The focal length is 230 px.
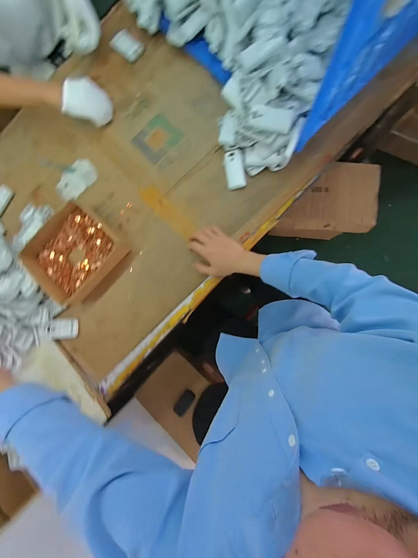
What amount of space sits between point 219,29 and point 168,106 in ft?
0.660

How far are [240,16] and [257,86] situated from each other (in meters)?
0.158

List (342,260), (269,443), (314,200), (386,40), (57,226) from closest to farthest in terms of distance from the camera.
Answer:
(269,443)
(386,40)
(57,226)
(314,200)
(342,260)

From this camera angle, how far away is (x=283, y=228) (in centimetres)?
105.8

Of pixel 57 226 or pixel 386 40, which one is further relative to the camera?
pixel 57 226

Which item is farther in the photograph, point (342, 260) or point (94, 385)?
point (342, 260)

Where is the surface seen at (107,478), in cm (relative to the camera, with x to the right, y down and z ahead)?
(-13.4, 26.3, 29.9)

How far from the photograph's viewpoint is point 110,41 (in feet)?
2.099

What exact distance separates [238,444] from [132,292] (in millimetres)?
432

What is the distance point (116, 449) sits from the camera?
0.347m

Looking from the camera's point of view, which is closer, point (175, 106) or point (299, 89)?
point (299, 89)

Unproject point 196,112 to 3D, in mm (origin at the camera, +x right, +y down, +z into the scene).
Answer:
(-32, -437, 594)

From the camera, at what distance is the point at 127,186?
0.614 metres

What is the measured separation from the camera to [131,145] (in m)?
0.612

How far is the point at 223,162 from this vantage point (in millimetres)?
576

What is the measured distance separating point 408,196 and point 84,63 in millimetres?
2084

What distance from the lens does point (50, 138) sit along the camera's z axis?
2.101 feet

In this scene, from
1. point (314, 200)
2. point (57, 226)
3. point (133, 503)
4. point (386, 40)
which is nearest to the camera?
point (133, 503)

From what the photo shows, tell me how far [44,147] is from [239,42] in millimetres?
572

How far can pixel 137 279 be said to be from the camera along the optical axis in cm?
60.1

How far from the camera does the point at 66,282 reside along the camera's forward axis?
0.602 m

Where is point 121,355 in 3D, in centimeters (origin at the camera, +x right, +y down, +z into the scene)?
(-23.6, 20.6, 60.8)

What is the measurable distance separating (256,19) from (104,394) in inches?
37.40
